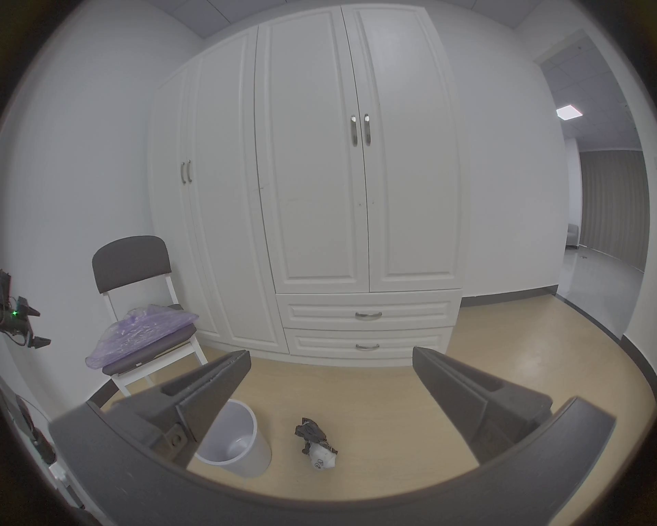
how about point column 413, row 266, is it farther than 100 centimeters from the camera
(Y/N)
N
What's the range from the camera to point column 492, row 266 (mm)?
~1086 millimeters
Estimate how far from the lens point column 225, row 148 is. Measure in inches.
~23.4 inches
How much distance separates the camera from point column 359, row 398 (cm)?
~65.9 centimeters
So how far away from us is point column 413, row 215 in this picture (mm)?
~580 millimeters
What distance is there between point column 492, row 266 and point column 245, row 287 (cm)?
~170.1 centimeters
